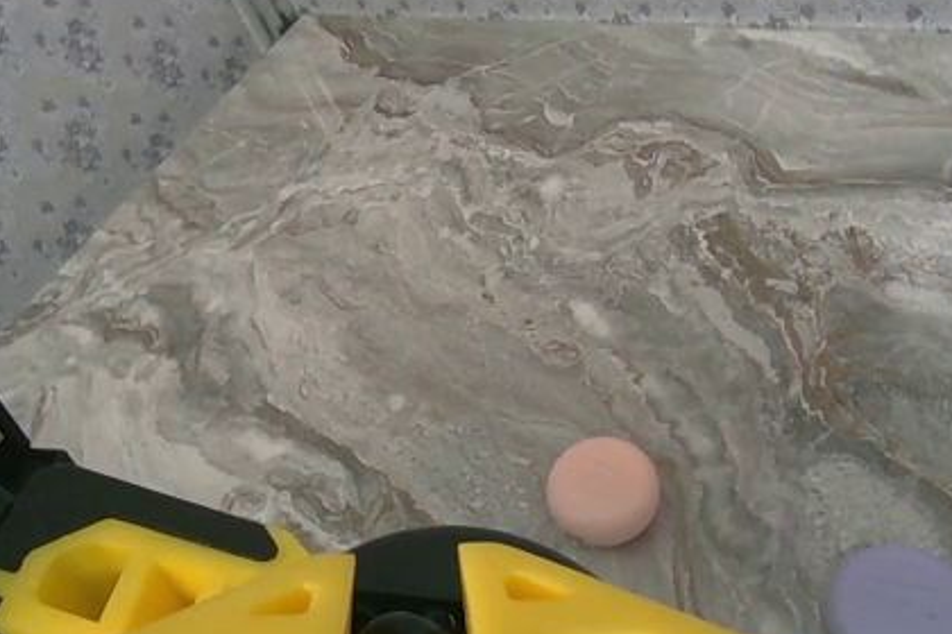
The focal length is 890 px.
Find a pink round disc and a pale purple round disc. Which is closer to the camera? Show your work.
Pink round disc: at (604, 485), depth ≈ 38.5 cm
Pale purple round disc: at (905, 614), depth ≈ 30.8 cm
Comparison: 30.8 < 38.5
Answer: pale purple round disc
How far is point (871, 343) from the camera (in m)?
0.40
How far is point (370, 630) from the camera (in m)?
0.09
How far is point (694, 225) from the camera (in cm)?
49.0
